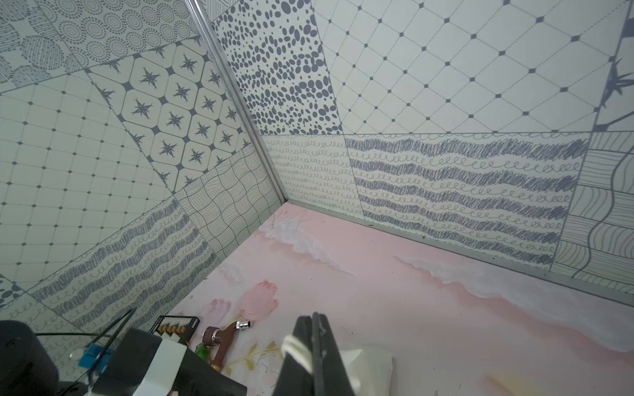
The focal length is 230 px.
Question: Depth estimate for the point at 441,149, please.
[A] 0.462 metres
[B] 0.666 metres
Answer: [A] 0.462 metres

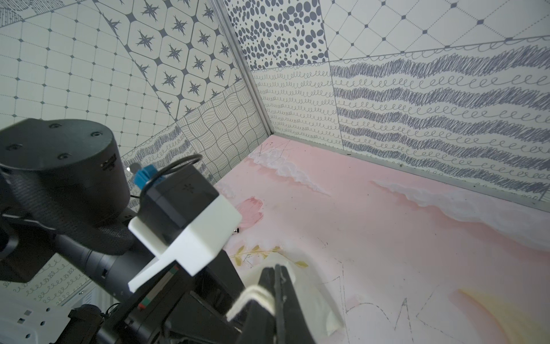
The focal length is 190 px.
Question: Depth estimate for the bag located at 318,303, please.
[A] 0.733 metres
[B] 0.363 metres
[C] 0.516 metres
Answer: [B] 0.363 metres

